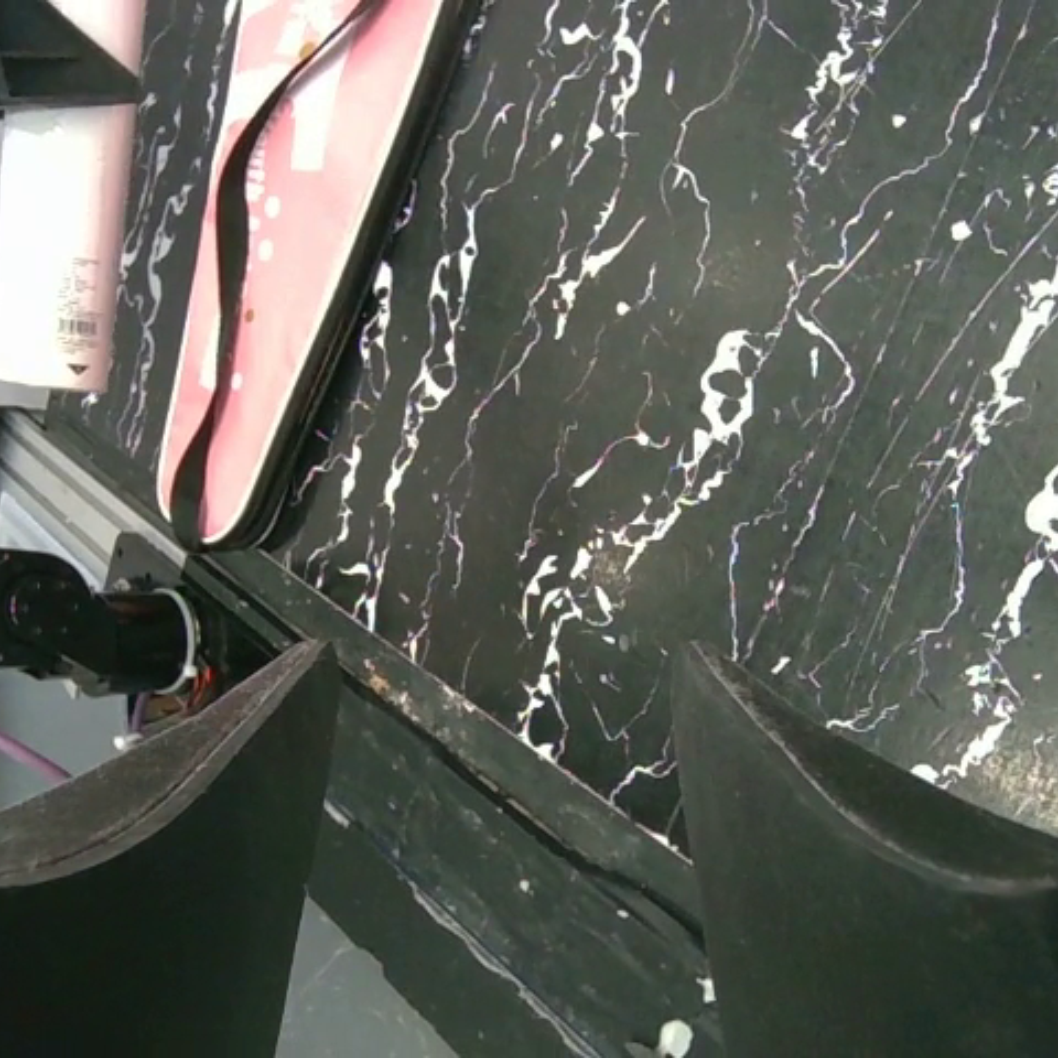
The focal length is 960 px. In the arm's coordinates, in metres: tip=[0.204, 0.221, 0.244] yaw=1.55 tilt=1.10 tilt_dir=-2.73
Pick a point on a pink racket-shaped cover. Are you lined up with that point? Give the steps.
Pink racket-shaped cover: pixel (338, 122)
Going straight down, the gripper lands at: (933, 638)
Error right in the image ≈ -0.283 m
Error up in the image ≈ 0.266 m
Image right, in the arm's axes = (cos(yaw), sin(yaw)) = (cos(1.55), sin(1.55)) = (0.021, 1.000)
Image up, in the arm's axes = (-sin(yaw), cos(yaw)) = (-1.000, 0.021)
Move = error right × image right + error up × image up = -0.283 × (0.021, 1.000) + 0.266 × (-1.000, 0.021) = (-0.272, -0.277) m
New position = tip + move = (0.204, 0.221) + (-0.272, -0.277) = (-0.068, -0.056) m
Distance to move = √((-0.272)² + (-0.277)²) = 0.388 m
Lined up (within 0.02 m)? 0.388 ≥ 0.02, so no
